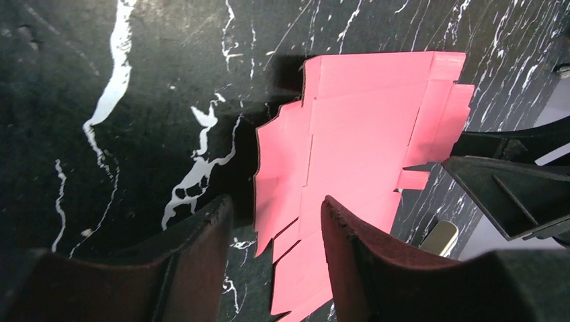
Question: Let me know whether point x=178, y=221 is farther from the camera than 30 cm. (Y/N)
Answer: N

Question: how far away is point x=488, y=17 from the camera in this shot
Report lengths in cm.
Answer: The depth is 25.3 cm.

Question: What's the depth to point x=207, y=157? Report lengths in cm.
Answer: Looks like 13.2 cm.

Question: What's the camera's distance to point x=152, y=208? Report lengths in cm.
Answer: 12.6 cm, roughly.

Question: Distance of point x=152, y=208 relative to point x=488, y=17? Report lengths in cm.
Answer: Around 30.9 cm, point to point.

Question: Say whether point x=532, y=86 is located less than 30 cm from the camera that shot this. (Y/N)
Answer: N

